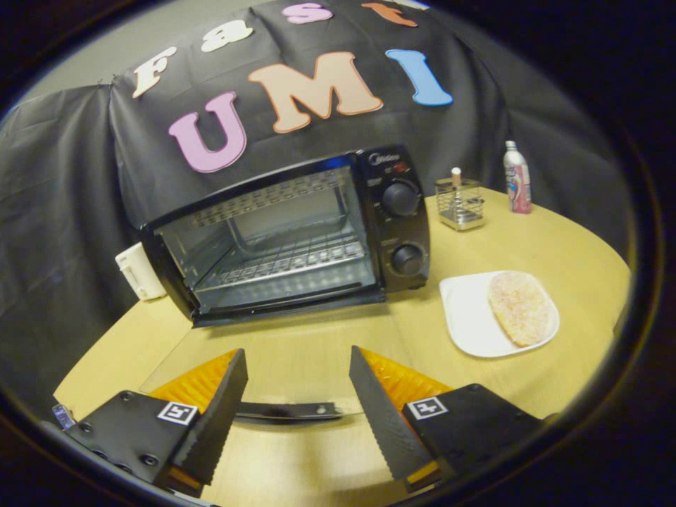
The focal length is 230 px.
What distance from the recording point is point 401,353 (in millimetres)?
205

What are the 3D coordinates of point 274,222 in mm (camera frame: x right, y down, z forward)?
(-128, -73, 458)

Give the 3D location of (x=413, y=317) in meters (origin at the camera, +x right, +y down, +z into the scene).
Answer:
(0.091, 0.083, 0.251)

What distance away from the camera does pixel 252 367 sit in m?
0.214

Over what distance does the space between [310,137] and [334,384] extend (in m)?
0.697

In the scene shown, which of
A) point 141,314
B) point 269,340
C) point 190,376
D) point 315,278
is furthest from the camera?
point 141,314

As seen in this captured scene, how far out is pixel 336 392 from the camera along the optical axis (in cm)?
17.3

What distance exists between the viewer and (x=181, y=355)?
239 mm

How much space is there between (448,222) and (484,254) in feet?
0.490

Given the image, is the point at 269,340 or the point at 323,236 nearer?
the point at 269,340

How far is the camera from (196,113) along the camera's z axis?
0.539m

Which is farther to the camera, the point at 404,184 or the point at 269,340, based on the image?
the point at 269,340

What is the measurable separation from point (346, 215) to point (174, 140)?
2.351 feet

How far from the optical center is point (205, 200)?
21.2 cm

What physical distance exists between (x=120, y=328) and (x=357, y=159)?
60.0 cm

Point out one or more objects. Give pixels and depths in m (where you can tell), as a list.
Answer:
- round wooden table (555,242)
- dark door handle (289,411): 0.127 m
- black toaster oven (401,210): 0.217 m
- wire rack (281,260)
- small wire holder (460,205)
- white plate (467,317): 0.217 m

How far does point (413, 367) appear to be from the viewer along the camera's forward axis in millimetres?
184

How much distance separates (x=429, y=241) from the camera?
24.6 cm
